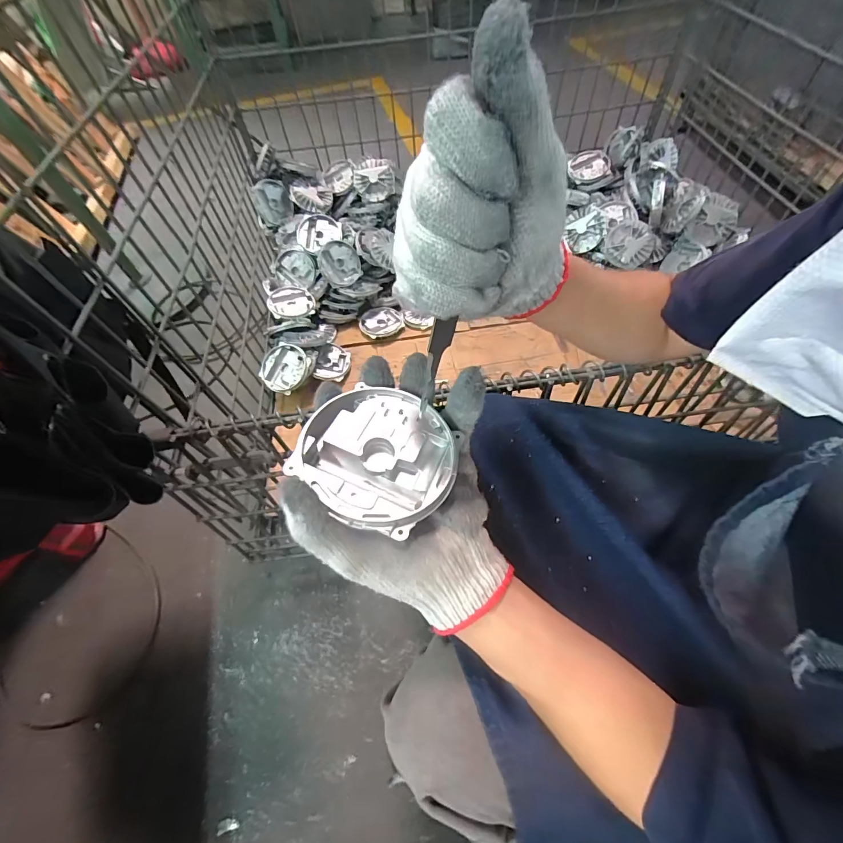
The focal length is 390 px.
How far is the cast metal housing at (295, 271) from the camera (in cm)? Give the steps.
Edges: (273, 269), (317, 269)
Real size ≈ 11.7 cm
Size in pixels = 317 - 273 = 44 px
Depth = focal length * real size / size in pixels = 390 * 11.7 / 44 = 103.7 cm
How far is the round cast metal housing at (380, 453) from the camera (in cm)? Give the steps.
Edges: (316, 407), (437, 509)
Real size ≈ 11.2 cm
Size in pixels = sqrt((437 - 316)^2 + (509 - 407)^2) = 158 px
Depth = focal length * real size / size in pixels = 390 * 11.2 / 158 = 27.6 cm
